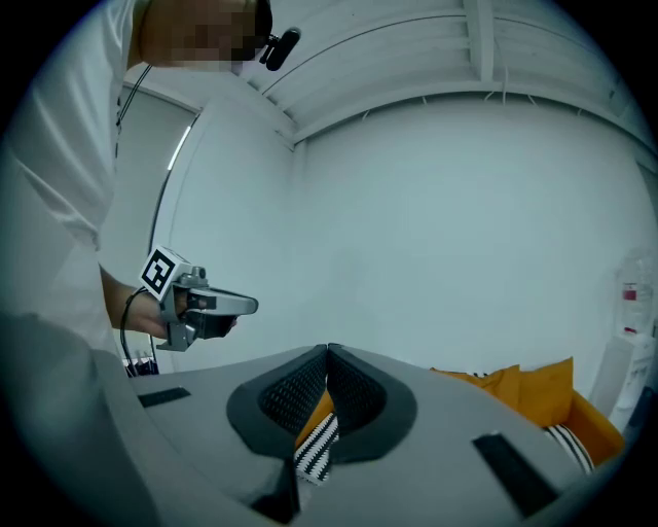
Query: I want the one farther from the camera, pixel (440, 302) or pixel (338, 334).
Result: pixel (338, 334)
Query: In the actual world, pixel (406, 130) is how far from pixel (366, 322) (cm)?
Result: 146.6
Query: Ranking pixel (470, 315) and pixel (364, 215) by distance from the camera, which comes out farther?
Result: pixel (364, 215)
